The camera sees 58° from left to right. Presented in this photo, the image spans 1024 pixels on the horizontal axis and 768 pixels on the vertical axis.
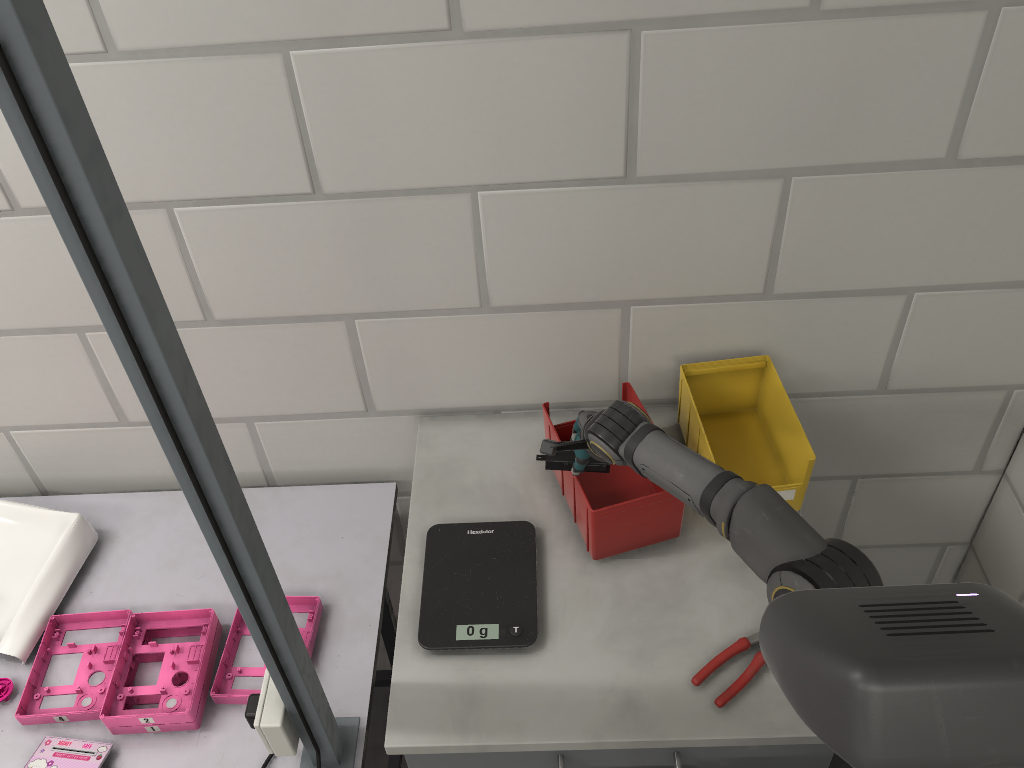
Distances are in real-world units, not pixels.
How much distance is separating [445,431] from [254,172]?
0.55 meters

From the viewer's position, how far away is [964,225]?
136.9cm

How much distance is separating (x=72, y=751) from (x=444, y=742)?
591 millimetres

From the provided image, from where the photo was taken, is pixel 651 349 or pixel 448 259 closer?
pixel 448 259

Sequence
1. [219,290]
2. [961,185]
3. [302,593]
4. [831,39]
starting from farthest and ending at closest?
[302,593], [219,290], [961,185], [831,39]

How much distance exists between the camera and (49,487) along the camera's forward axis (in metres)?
1.79

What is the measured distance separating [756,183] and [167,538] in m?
1.18

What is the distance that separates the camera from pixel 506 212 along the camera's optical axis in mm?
1354

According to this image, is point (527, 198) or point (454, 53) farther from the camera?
point (527, 198)

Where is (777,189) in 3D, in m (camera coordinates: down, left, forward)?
(-0.281, -0.383, 1.327)

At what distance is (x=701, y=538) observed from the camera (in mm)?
1412

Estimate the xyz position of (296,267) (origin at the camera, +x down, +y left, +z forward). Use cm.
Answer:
(-18.1, 33.4, 142.4)

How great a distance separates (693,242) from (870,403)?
49.5cm

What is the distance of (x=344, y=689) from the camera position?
1.42 meters

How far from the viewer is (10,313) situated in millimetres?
1488

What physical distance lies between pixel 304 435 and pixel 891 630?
1346 mm

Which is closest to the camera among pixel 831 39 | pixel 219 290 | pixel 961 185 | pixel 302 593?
pixel 831 39

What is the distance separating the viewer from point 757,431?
156.1 centimetres

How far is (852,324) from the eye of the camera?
150.0 cm

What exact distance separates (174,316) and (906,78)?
1143mm

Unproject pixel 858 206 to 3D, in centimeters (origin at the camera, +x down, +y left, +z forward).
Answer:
(-26.0, -50.8, 134.7)

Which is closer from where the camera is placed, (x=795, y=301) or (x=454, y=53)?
(x=454, y=53)

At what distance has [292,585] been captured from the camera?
157.1 cm
